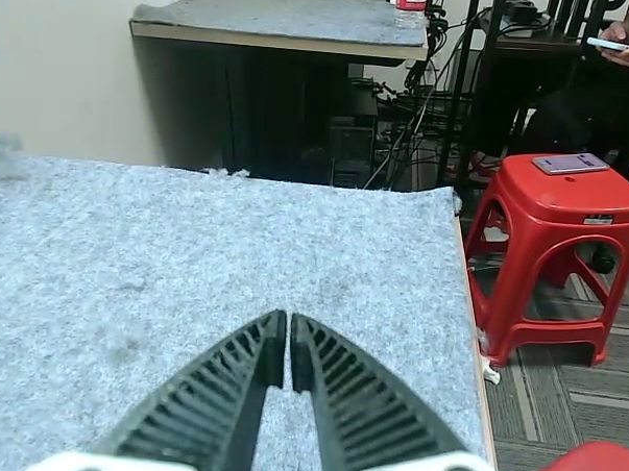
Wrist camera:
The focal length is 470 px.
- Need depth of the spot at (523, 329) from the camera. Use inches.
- 41.7in from the camera.
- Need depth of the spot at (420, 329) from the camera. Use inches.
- 10.7in from the camera.
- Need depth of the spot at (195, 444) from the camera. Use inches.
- 3.3in from the camera.
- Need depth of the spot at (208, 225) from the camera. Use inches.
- 13.8in from the camera.
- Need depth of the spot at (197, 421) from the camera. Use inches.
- 3.5in from the camera.
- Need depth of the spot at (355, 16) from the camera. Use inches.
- 40.1in from the camera.
